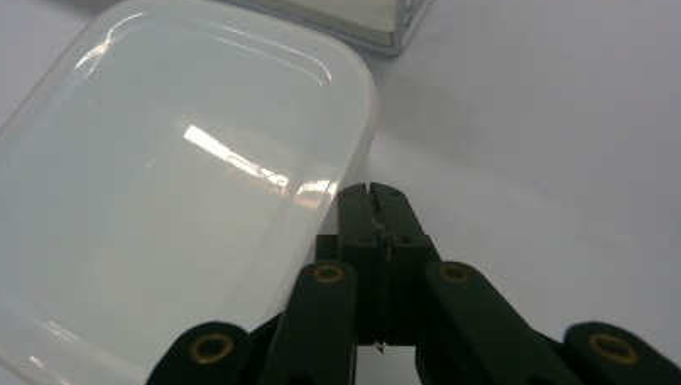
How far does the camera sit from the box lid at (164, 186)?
around 17.4 cm
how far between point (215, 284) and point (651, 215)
around 18.6 cm
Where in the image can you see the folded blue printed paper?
not in view
